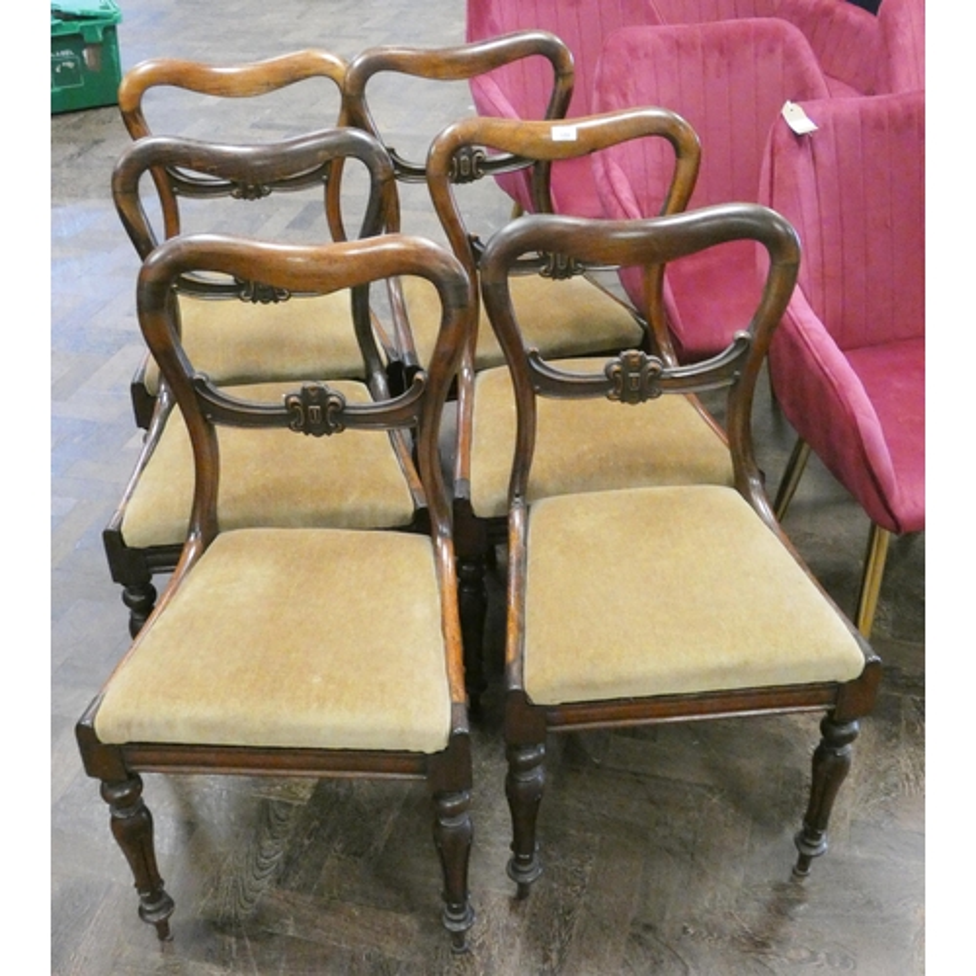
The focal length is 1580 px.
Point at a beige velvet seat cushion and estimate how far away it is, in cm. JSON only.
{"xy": [291, 647], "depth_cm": 202.5}
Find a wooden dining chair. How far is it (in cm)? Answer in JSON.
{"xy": [293, 590], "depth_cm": 211.1}
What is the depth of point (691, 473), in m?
2.334
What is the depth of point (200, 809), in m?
2.401
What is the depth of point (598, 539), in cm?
219.0
